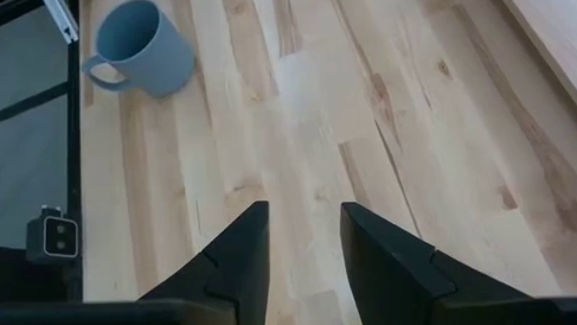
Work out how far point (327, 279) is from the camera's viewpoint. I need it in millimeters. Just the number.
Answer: 364
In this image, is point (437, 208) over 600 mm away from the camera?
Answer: No
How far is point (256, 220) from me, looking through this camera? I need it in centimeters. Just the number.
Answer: 9.1
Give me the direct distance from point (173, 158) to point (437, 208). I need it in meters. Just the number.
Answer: 0.293
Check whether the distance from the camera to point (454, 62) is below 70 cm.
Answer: Yes
